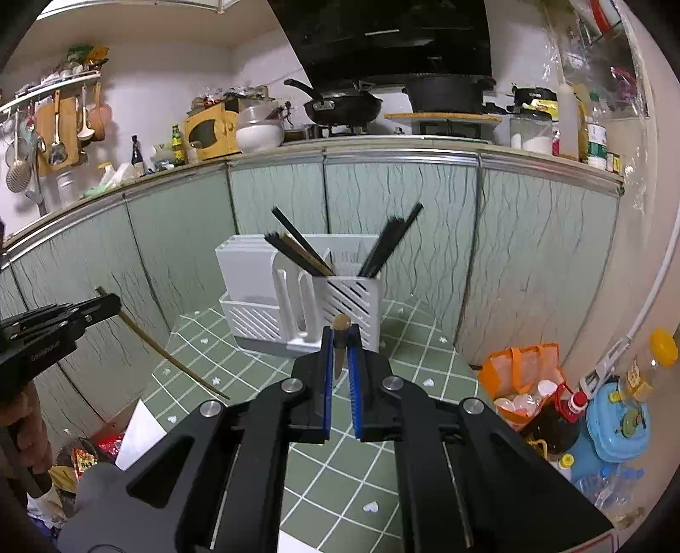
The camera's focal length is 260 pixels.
Estimate the distance from the camera to the point at (520, 104). A rough figure will do.
62 centimetres
Estimate the distance from the camera to the point at (396, 483). A rough figure will do.
21 centimetres
Estimate the distance from the camera to the point at (428, 356). A rough figure will do.
39 centimetres
Estimate the distance from the camera to the point at (486, 349). A rough figure will do.
73 centimetres
Estimate the distance from the camera to the point at (482, 304). A rough figure will do.
68 centimetres
Estimate the distance from the camera to the point at (519, 354). A rough figure will do.
53 centimetres
Distance of the point at (149, 264) from the lens? A rough figure will do.
71 centimetres
What's the straight distance from the point at (482, 304) over to the point at (149, 264)? A rough figure will do.
106 centimetres
